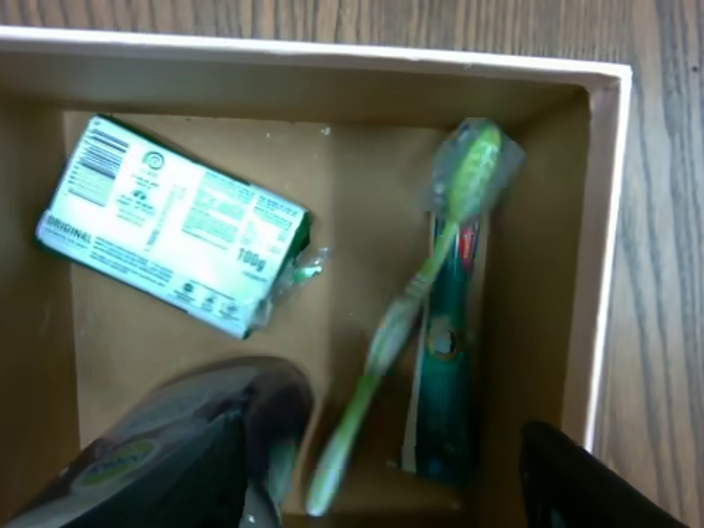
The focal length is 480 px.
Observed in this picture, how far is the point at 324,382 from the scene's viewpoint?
22.0cm

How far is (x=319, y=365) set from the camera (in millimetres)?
219

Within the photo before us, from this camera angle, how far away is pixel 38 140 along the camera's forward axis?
19.3 cm

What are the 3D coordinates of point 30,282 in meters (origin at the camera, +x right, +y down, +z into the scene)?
(-0.123, 0.007, 0.192)

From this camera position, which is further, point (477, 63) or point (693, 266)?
point (693, 266)

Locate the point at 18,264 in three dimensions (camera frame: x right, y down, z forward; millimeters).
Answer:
(-123, 0, 185)

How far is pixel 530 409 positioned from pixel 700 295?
0.126 metres

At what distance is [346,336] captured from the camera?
0.217 meters

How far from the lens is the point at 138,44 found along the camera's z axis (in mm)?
104

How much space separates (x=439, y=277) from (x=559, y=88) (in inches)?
3.72

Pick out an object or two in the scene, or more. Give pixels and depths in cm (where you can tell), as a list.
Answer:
- green-and-white soap packet (169, 220): 18.2 cm
- green toothpaste tube (448, 373): 19.6 cm
- dark labelled bottle (115, 462)
- green toothbrush (408, 307): 20.2 cm

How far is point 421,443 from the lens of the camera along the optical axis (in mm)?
204

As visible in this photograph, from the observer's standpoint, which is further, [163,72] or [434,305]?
[434,305]

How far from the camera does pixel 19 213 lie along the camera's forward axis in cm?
18.5

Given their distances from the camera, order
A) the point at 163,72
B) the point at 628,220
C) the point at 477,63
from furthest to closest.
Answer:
the point at 628,220
the point at 163,72
the point at 477,63

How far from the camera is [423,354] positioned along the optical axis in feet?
0.653

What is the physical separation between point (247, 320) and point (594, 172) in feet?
0.432

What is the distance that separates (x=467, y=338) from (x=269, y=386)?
8.7cm
